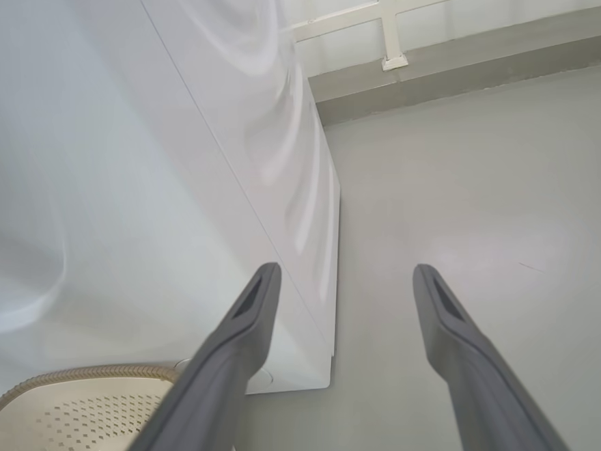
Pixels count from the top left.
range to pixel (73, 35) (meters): 0.162
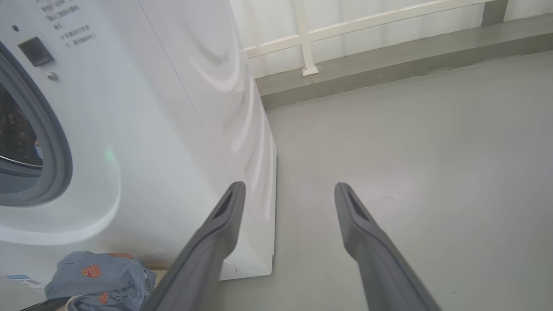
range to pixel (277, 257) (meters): 0.488
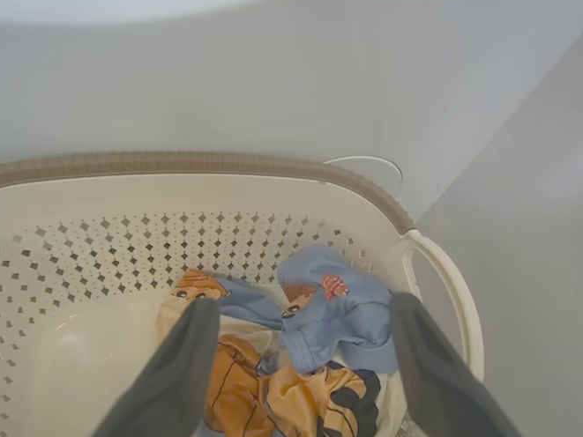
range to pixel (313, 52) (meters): 0.237
